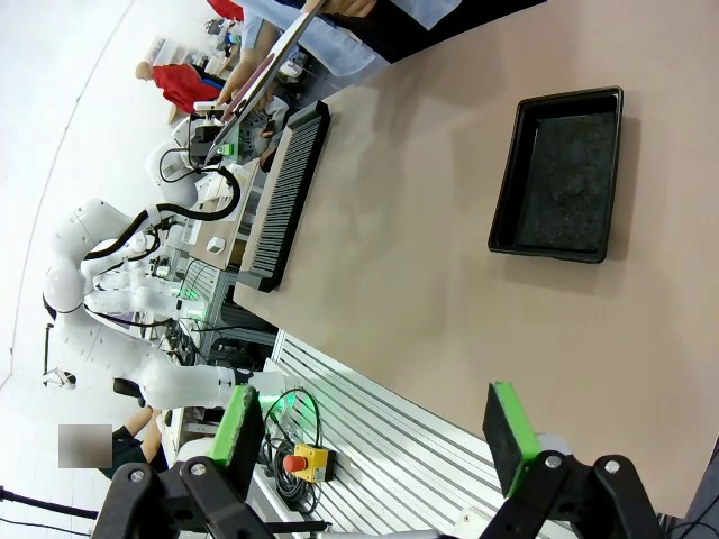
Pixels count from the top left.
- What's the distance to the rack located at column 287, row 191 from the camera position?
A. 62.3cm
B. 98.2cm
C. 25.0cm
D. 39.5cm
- B
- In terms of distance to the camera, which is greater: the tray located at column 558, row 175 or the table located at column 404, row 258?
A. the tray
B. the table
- B
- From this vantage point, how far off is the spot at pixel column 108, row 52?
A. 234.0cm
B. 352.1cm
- B
